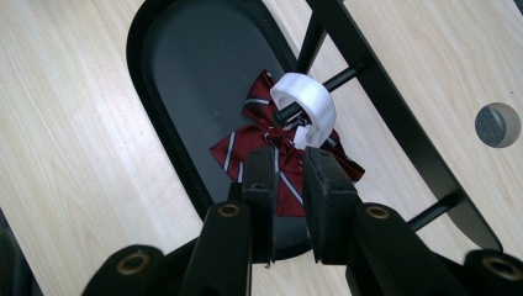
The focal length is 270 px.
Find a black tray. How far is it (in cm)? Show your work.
Position in the image: (204, 45)
Edges: (152, 120), (290, 51)
Apparent size = √((290 - 152)² + (120 - 51)²) = 154 px
True size ≈ 16.5 cm
Depth = focal length · true size / apparent size = 270 · 16.5 / 154 = 28.9 cm
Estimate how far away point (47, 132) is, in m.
0.294
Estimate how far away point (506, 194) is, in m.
0.288
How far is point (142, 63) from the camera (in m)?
0.294
